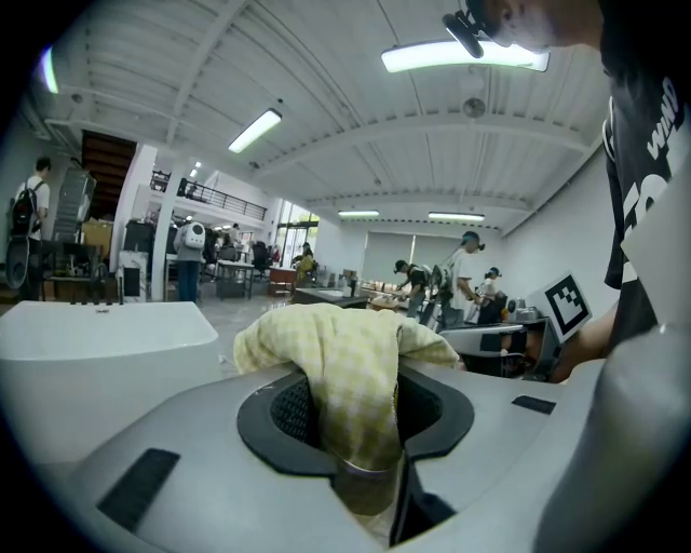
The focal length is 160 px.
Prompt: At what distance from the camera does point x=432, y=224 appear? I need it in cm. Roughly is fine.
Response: Maybe 416 cm.

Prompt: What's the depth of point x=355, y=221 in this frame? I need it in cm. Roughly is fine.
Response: It's 481 cm away.

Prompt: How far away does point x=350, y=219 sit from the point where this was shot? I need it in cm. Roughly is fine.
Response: I'd say 494 cm.

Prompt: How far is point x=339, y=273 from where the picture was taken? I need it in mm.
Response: About 4961 mm.

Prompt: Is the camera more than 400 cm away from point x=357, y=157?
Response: No.

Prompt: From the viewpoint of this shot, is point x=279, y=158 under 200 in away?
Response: Yes.

